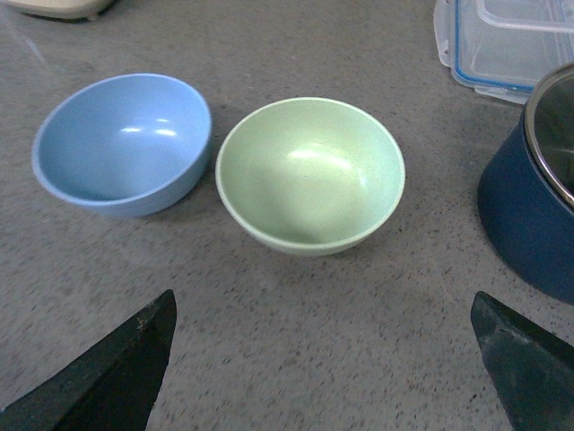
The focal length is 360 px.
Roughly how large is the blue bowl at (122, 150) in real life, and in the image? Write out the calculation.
True size ~ 12.7 cm
Edge pixels: (33, 145), (209, 145)
Size in pixels = 209 - 33 = 176 px
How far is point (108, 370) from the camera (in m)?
0.07
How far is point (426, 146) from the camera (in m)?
0.33
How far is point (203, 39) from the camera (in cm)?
41.9
